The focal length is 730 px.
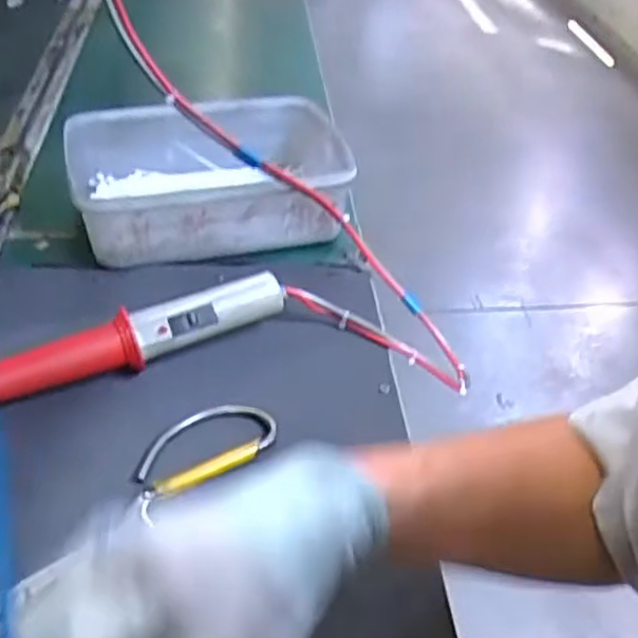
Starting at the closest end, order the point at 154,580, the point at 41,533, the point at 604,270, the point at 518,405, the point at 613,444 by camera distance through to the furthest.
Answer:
the point at 154,580 < the point at 613,444 < the point at 41,533 < the point at 518,405 < the point at 604,270

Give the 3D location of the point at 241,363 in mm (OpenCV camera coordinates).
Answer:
(-54, 31, 505)

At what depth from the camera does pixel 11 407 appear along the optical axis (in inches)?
17.78

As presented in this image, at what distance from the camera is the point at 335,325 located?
539 mm

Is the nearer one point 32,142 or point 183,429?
point 183,429

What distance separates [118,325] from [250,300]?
0.089 meters

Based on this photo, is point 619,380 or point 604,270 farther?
point 604,270

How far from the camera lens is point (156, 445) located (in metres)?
0.447

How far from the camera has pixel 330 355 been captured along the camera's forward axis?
0.518 meters

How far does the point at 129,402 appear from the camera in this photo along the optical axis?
47.5cm

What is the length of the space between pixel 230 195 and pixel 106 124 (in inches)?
6.68

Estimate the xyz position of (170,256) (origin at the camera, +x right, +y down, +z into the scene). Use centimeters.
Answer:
(-11.7, -4.9, 58.3)

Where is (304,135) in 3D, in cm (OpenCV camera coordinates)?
(-1.3, -17.2, 70.0)

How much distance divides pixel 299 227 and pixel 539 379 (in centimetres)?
107.6

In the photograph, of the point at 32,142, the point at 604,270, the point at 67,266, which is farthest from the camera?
the point at 604,270

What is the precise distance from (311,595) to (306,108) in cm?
53.1

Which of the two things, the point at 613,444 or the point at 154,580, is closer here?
the point at 154,580

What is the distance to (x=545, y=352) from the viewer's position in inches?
63.69

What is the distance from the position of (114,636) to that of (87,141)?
1.758 feet

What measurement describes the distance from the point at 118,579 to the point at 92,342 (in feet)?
0.902

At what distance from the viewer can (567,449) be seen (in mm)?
333

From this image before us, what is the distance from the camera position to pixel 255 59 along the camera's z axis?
4.286 ft

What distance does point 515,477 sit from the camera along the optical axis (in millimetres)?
311
